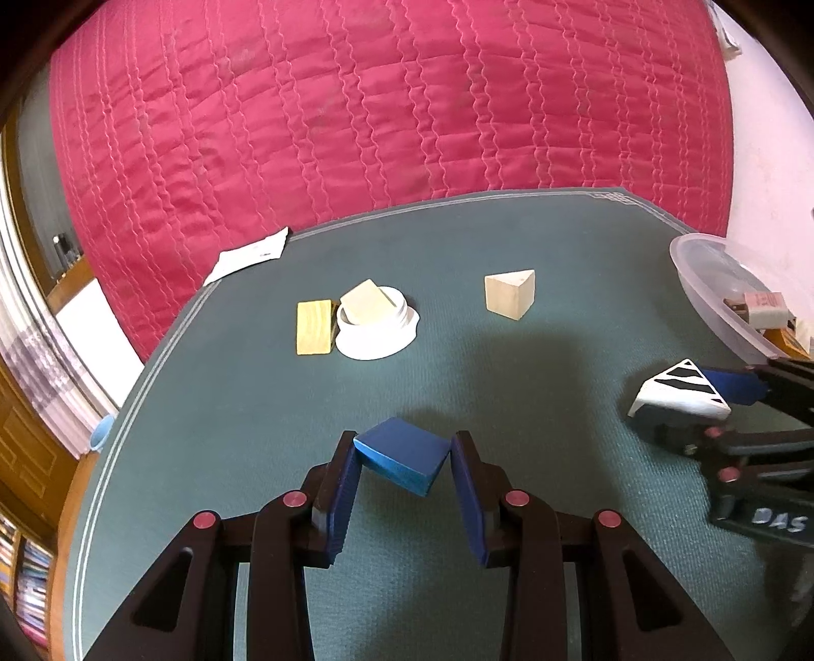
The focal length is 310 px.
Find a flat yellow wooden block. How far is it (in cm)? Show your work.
Location: (314, 327)
Edge pixels: (316, 300), (316, 354)
Apparent size = 354 − 300 = 54 px
Actual size ≈ 4.2 cm
Depth = focal length × actual size ÷ apparent size = 310 × 4.2 ÷ 54 = 24.1 cm
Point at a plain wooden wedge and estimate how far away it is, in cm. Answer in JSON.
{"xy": [509, 294], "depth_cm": 20.7}
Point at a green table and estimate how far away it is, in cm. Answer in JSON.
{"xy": [255, 432], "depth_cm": 18.6}
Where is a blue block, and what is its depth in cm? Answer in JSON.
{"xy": [403, 460], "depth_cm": 10.0}
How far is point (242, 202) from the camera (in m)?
0.447
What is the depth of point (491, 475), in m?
0.091
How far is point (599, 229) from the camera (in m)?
0.319
